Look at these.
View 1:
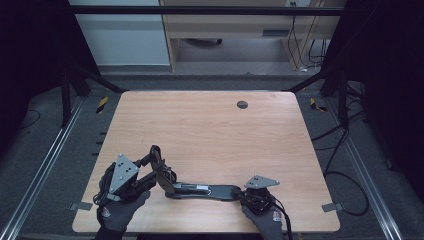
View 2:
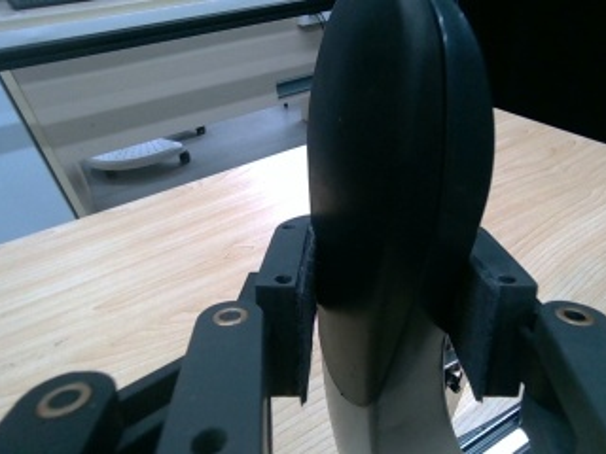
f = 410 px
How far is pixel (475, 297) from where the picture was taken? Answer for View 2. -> roughly 7.9 centimetres
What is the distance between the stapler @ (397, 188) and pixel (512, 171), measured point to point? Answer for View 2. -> roughly 49.6 centimetres
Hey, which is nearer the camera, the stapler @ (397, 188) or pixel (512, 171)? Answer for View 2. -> the stapler @ (397, 188)
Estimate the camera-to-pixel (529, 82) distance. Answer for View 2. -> roughly 124.5 centimetres
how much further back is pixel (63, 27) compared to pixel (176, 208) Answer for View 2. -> roughly 55.8 centimetres
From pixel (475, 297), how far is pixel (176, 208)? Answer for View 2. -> roughly 48.1 centimetres
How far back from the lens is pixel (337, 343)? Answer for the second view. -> roughly 9.9 centimetres
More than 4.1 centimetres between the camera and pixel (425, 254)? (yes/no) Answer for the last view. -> yes
